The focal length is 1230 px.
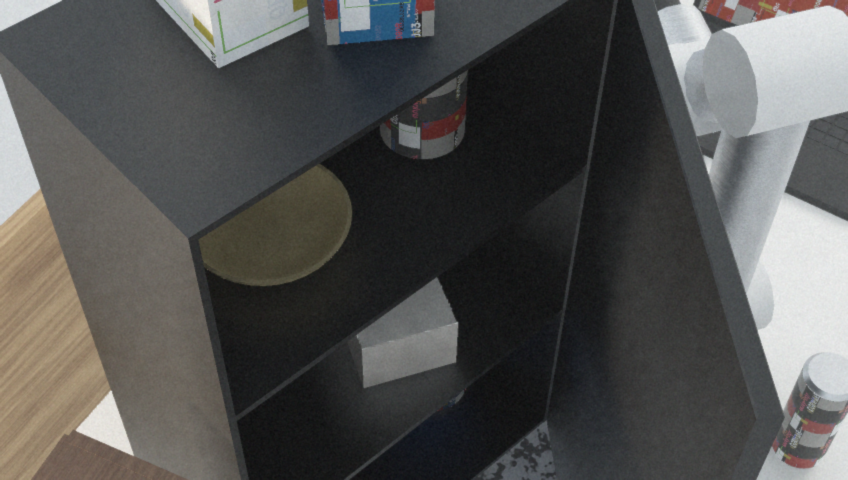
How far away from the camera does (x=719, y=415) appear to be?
642mm

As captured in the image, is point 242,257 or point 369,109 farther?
point 242,257

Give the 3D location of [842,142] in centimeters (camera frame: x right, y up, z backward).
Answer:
(50.0, 11.6, -146.7)

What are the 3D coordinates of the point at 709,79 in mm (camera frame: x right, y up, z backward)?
(229, 129, -986)

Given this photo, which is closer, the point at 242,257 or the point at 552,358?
the point at 242,257

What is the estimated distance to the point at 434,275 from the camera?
87.2cm

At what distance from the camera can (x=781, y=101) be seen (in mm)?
927

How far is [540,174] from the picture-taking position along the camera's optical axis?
93.2 centimetres

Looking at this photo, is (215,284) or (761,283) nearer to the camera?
(215,284)

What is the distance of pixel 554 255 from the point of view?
1.04m

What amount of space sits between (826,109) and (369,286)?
0.39m

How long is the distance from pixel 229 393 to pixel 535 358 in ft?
1.51

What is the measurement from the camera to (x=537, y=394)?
1.21 metres

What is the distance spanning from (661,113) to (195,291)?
0.947ft

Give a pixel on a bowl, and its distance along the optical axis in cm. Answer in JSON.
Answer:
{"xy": [282, 232], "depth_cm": 88.8}

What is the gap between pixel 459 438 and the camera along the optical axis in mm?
1215

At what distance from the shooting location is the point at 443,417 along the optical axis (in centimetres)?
123.0

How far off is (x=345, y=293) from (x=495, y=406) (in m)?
0.42
